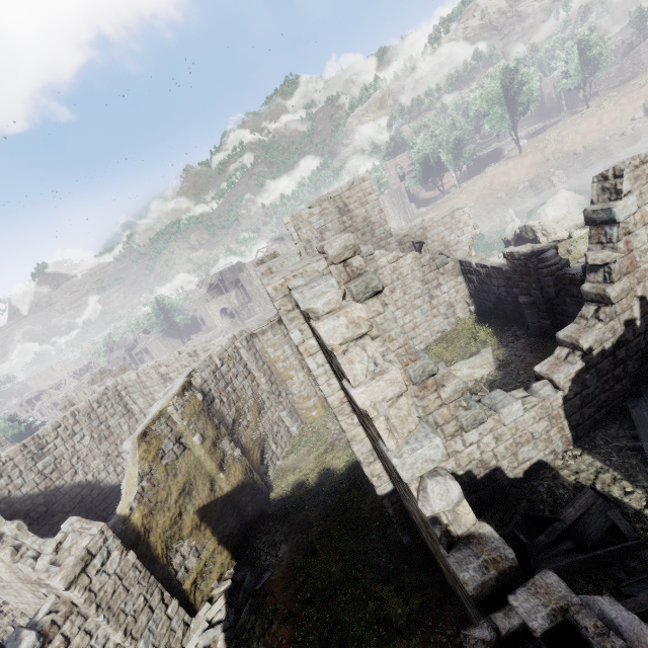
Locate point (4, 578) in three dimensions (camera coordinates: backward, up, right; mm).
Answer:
(-9742, -7657, -9605)

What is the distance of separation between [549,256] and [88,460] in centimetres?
2370

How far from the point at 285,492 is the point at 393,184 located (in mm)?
68446

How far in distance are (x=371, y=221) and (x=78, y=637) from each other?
2105 centimetres

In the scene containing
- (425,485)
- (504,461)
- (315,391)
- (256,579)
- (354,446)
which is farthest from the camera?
(315,391)

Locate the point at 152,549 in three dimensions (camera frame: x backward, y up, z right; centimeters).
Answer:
(-944, -656, -500)

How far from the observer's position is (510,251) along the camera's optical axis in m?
13.2

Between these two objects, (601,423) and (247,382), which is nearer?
(601,423)

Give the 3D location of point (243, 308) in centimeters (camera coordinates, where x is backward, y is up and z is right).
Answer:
(-6462, 313, -1606)

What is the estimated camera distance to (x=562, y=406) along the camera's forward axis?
8742 mm

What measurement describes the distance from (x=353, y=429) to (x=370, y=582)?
4.97 m

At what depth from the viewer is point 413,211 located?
62688mm

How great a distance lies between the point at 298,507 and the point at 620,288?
1249 centimetres

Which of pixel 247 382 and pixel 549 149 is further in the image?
pixel 549 149

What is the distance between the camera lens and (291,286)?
6.11 metres

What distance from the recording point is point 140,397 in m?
19.8

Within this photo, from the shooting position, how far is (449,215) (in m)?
22.2

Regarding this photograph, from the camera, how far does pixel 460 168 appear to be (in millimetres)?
53906

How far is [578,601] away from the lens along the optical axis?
3.55 m

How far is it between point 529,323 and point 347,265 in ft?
36.2

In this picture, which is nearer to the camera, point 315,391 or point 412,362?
point 412,362

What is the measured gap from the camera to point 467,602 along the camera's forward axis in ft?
17.7

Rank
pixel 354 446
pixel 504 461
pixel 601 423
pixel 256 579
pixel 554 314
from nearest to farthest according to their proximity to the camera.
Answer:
pixel 354 446
pixel 504 461
pixel 601 423
pixel 256 579
pixel 554 314
